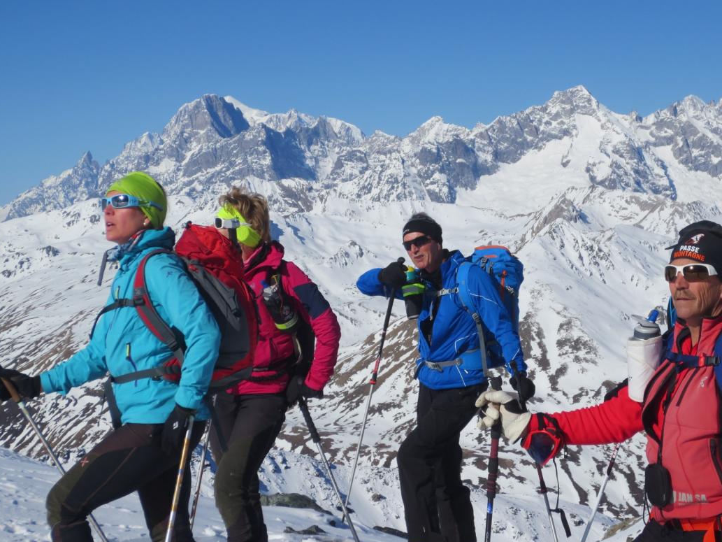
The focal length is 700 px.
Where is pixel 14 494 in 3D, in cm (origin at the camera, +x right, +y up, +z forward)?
(-596, -384, 1242)

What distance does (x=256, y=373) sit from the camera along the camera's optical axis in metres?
8.71

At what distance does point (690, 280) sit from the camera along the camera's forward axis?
5.40 m

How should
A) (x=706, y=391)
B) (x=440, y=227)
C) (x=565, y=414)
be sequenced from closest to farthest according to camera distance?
(x=706, y=391)
(x=565, y=414)
(x=440, y=227)

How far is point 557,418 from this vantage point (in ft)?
20.1

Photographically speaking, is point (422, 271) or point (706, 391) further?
point (422, 271)

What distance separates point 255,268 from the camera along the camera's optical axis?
9037 mm

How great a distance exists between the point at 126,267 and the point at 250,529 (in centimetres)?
340

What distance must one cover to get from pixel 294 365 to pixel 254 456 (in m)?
1.24

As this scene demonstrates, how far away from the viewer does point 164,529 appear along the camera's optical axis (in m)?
7.22

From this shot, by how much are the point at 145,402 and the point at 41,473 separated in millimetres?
11124

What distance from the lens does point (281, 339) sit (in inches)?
350

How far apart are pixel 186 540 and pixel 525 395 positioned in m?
3.93

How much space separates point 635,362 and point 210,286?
3.97 m

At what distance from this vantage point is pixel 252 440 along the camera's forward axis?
8381 millimetres

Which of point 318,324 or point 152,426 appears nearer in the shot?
point 152,426

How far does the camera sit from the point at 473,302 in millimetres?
9293

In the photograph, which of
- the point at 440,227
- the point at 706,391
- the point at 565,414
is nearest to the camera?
the point at 706,391

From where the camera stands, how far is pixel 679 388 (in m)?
5.28

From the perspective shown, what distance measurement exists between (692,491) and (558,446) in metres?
1.10

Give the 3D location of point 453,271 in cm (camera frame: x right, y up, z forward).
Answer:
(128, -1, 959)

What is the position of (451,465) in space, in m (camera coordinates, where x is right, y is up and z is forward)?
(1.24, -2.65, 9.62)

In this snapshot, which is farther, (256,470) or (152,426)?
(256,470)
